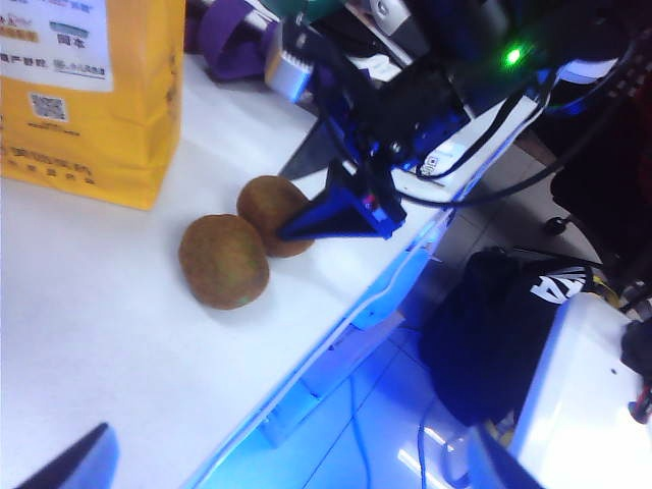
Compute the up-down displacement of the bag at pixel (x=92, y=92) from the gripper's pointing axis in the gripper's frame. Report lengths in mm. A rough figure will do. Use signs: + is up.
25
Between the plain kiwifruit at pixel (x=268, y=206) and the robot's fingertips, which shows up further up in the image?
the plain kiwifruit at pixel (x=268, y=206)
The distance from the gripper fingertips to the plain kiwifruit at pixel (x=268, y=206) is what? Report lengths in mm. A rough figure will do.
268
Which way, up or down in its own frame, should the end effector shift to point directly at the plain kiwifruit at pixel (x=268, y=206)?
down
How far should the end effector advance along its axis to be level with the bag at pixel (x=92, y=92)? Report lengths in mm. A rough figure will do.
222
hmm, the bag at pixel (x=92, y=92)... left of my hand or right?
left
